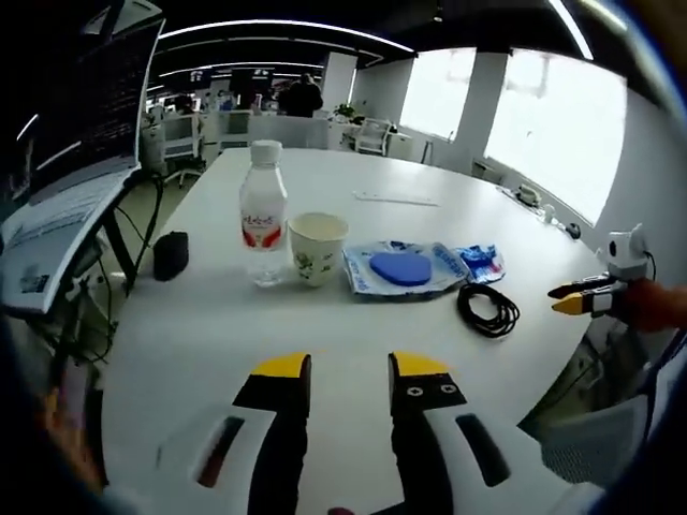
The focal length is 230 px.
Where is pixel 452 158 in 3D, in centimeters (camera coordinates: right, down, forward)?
(79.9, -76.2, 153.3)

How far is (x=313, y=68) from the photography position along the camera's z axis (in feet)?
14.289

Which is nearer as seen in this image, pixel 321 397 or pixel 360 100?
pixel 321 397

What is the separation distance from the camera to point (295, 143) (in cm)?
101.6

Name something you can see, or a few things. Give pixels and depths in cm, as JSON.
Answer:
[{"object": "table", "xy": [215, 333], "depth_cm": 20.5}]

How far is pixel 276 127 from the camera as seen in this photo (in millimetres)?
961

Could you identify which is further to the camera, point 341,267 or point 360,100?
point 360,100

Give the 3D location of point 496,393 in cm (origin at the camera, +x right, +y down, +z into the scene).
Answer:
(17.6, 16.6, 19.3)

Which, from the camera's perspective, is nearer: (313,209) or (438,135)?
(313,209)

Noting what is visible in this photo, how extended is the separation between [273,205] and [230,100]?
11.361 ft

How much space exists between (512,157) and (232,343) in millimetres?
3089

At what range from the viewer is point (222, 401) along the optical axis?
0.150 meters

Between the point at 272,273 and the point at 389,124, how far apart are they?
11.541 feet

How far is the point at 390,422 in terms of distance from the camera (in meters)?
0.167

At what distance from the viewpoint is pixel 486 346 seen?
253mm

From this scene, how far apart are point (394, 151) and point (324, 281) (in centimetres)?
348.9

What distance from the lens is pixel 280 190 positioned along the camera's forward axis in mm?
219

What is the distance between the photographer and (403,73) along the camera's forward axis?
3.644m
